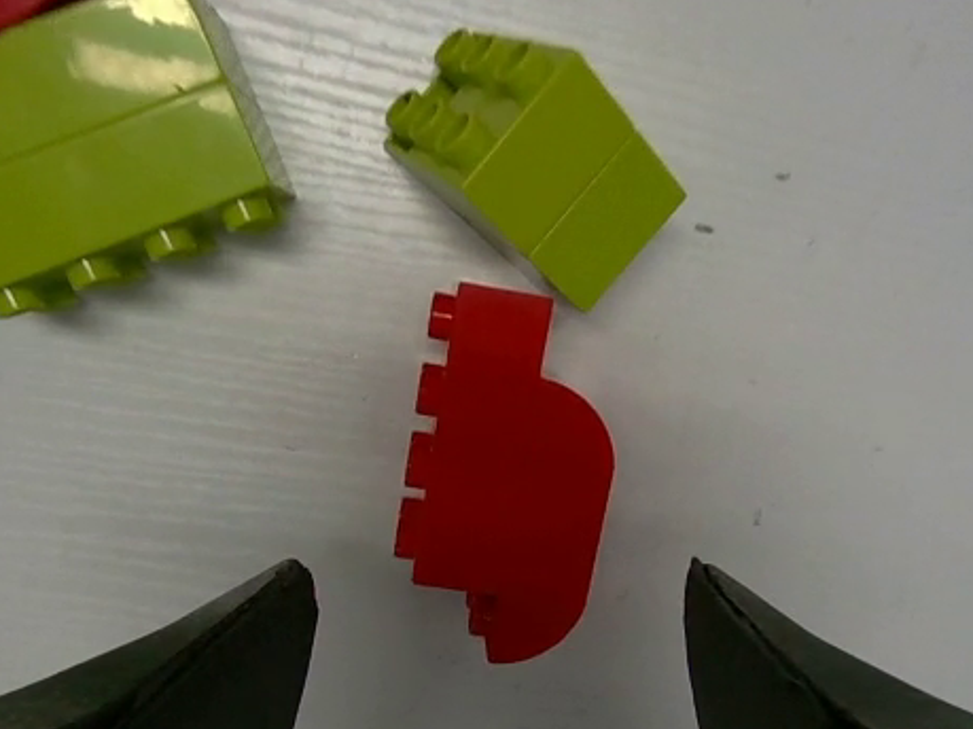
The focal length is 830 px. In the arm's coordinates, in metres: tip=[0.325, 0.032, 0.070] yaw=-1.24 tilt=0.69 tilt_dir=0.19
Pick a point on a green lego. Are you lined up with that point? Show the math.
Green lego: at (119, 138)
Going straight down, the gripper lands at: (488, 542)
Error right in the picture ≈ -0.068 m
Error up in the picture ≈ 0.077 m
Picture right, in the arm's axes = (cos(yaw), sin(yaw)) = (cos(-1.24), sin(-1.24)) = (0.325, -0.946)
Picture up, in the arm's axes = (-sin(yaw), cos(yaw)) = (0.946, 0.325)
Move = error right × picture right + error up × picture up = -0.068 × (0.325, -0.946) + 0.077 × (0.946, 0.325) = (0.051, 0.089) m
New position = tip + move = (0.325, 0.032) + (0.051, 0.089) = (0.376, 0.121) m
Distance to move = √(0.051² + 0.089²) = 0.103 m
Lined up (within 0.02 m)? 0.103 ≥ 0.02, so no
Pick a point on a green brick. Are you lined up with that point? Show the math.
Green brick: at (632, 196)
Going straight down, the gripper lands at: (488, 542)
Error right in the picture ≈ 0.027 m
Error up in the picture ≈ 0.070 m
Picture right, in the arm's axes = (cos(yaw), sin(yaw)) = (cos(-1.24), sin(-1.24)) = (0.325, -0.946)
Picture up, in the arm's axes = (-sin(yaw), cos(yaw)) = (0.946, 0.325)
Move = error right × picture right + error up × picture up = 0.027 × (0.325, -0.946) + 0.070 × (0.946, 0.325) = (0.075, -0.003) m
New position = tip + move = (0.325, 0.032) + (0.075, -0.003) = (0.400, 0.029) m
Distance to move = √(0.075² + (-0.003)²) = 0.075 m
Lined up (within 0.02 m)? 0.075 ≥ 0.02, so no
